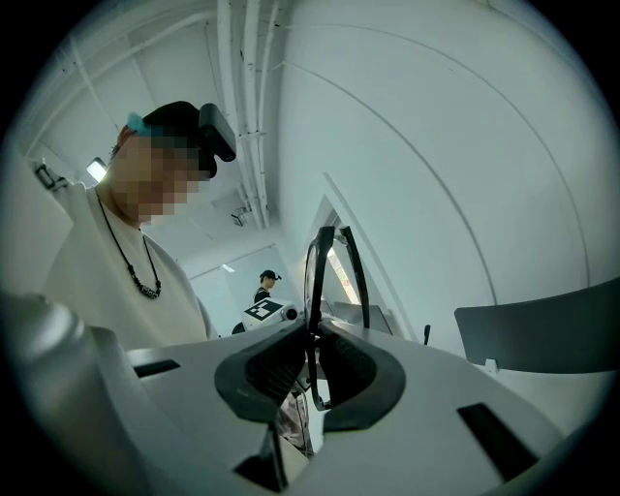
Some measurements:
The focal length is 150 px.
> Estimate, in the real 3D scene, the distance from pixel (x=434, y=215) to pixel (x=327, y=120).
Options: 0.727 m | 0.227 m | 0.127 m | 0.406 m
0.727 m
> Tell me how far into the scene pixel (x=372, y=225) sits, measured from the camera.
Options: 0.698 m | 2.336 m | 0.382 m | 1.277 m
0.698 m
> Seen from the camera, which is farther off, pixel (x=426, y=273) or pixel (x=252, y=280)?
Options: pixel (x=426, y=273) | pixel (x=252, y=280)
pixel (x=252, y=280)
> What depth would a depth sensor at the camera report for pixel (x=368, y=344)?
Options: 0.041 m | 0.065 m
0.065 m
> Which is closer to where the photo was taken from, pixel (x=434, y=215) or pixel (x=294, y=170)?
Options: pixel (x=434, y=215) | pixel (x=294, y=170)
pixel (x=434, y=215)
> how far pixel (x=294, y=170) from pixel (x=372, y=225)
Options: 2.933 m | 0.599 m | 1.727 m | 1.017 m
1.017 m
